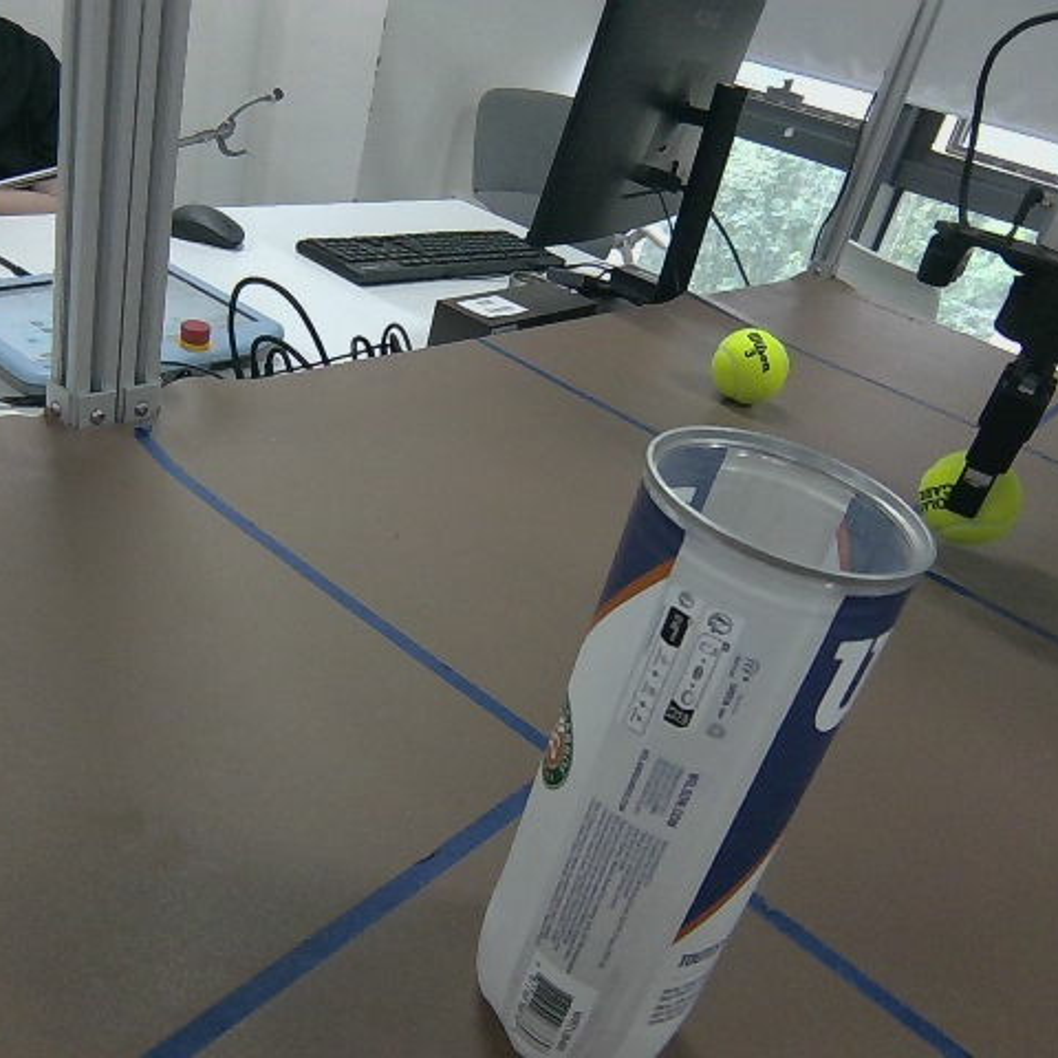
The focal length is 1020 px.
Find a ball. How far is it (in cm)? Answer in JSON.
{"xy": [750, 358], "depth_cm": 93.0}
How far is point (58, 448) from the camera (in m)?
0.625
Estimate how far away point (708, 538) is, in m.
0.246
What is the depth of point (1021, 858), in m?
0.492
